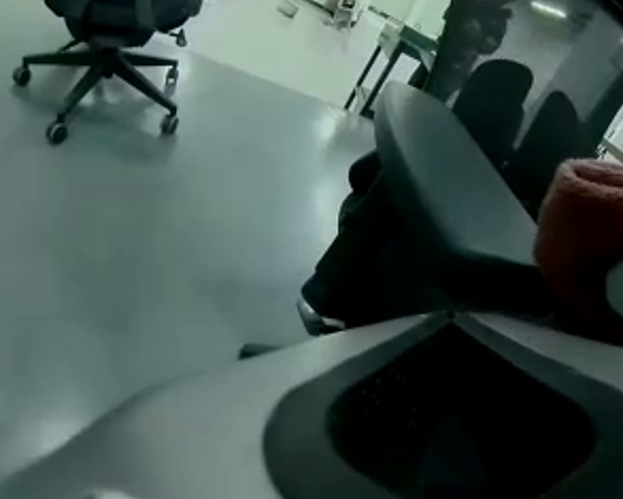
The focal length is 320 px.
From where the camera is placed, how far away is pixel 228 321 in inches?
32.53

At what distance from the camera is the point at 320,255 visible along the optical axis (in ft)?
3.434

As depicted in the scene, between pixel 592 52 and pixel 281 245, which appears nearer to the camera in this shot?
pixel 592 52

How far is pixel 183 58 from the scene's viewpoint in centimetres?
157.4

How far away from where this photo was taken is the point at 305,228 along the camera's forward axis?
1106 mm

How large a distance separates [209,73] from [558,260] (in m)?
1.821

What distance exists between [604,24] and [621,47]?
77 mm

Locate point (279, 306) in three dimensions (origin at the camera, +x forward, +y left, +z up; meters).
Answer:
(0.896, 0.083, -0.147)

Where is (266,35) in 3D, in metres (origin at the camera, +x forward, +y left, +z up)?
(3.111, 0.641, 2.204)

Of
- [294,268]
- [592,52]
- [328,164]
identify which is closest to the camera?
[592,52]

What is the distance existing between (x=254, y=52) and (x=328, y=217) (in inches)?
88.99

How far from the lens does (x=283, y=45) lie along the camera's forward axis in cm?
308.9

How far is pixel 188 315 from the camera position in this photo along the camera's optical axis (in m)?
0.806

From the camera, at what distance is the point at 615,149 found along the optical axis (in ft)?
2.089

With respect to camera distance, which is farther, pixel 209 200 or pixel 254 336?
pixel 209 200

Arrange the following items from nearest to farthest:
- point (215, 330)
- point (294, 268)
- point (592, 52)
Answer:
point (592, 52)
point (215, 330)
point (294, 268)

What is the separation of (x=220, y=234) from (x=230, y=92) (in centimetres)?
89.3

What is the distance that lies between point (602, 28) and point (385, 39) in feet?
5.704

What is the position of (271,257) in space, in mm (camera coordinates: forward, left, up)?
(986, 114, -25)

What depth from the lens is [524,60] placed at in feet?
1.216

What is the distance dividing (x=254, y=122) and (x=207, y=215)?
1.988 ft

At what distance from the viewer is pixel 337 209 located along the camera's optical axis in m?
1.225

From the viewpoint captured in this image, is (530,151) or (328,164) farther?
(328,164)
